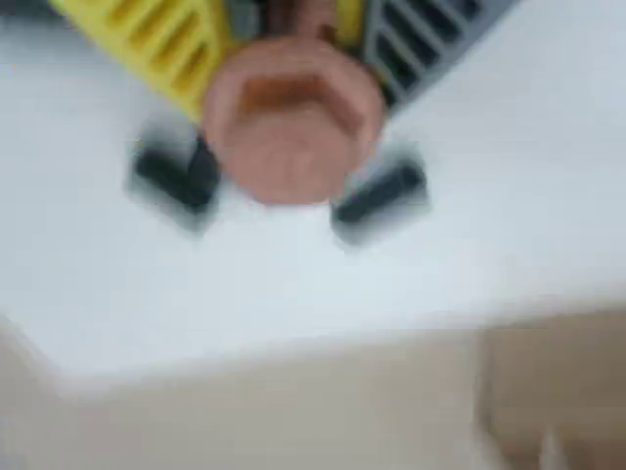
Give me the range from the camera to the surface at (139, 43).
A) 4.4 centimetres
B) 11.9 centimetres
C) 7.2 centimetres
C)

